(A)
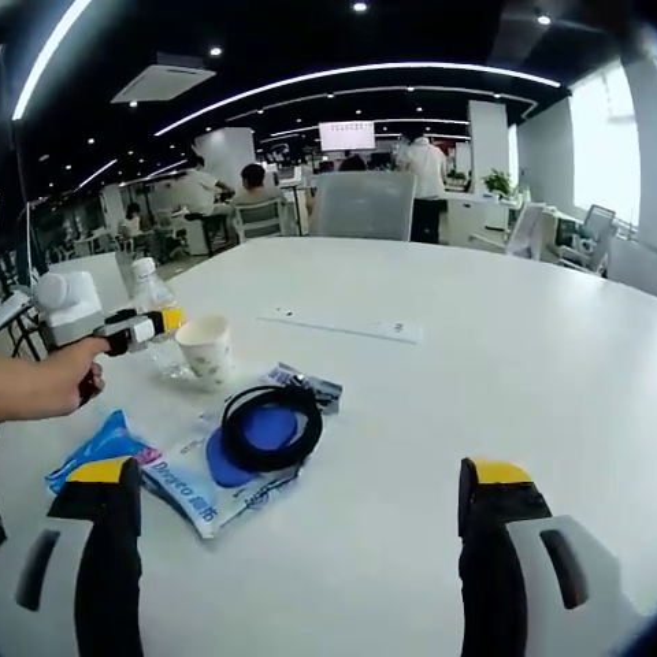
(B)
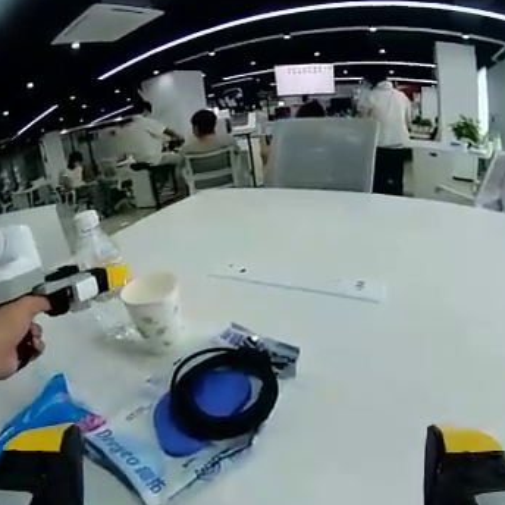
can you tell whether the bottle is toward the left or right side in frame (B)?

left

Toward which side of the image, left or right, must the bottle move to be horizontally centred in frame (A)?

right

